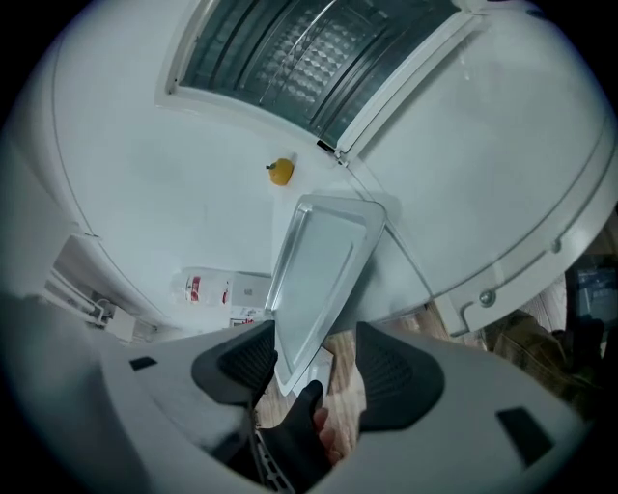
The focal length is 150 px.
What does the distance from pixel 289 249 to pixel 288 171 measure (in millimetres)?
313

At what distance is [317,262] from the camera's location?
0.705ft

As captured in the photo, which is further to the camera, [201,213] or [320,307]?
[201,213]

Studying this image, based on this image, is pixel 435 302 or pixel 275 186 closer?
pixel 435 302

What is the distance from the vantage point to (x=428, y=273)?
0.289ft

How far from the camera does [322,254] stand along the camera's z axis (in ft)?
0.68

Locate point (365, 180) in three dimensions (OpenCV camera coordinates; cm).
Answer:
(6.4, -8.3, 15.8)

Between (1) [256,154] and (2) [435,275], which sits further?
(1) [256,154]

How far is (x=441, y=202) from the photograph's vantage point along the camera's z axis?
8.5cm

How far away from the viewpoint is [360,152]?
170mm

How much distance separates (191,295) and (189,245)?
1.291 feet

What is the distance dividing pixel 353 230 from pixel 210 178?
65.7cm

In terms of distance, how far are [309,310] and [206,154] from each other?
648 millimetres

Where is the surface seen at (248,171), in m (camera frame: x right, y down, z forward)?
(-0.257, -0.324, 0.524)

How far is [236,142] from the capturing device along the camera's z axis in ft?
1.38

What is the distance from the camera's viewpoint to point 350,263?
0.505ft

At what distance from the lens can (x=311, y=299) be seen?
20.8cm

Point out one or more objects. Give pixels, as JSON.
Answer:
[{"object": "wire rack", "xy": [310, 54]}]
